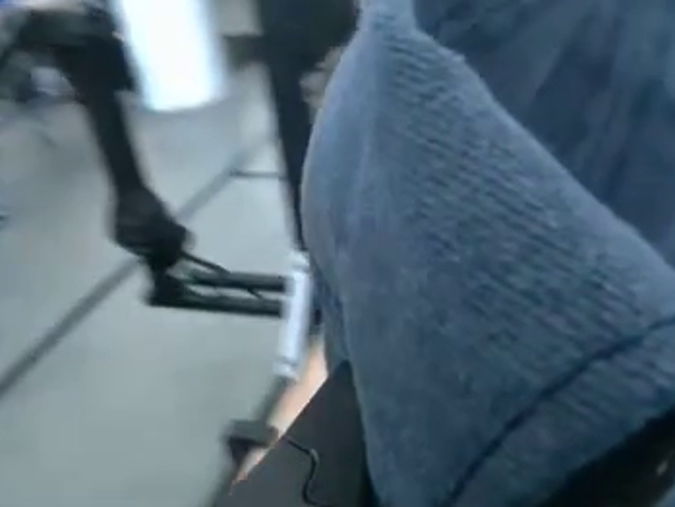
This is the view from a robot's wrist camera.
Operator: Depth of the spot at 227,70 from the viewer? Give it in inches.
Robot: 212.0 in
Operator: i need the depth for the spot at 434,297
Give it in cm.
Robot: 7.4 cm
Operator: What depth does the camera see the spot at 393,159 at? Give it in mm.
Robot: 83 mm
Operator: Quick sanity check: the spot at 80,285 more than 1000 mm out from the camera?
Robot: yes
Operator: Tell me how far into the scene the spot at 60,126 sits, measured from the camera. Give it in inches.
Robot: 200.2 in
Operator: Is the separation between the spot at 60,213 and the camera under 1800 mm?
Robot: no
